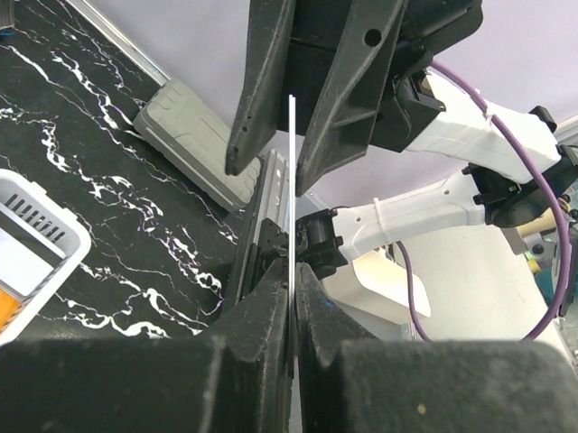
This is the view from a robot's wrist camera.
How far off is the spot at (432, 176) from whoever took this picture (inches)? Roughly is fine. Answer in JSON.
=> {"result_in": 33}
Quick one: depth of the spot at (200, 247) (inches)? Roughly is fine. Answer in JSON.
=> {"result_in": 22}
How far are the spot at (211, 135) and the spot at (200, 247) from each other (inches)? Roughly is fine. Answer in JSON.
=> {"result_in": 7}
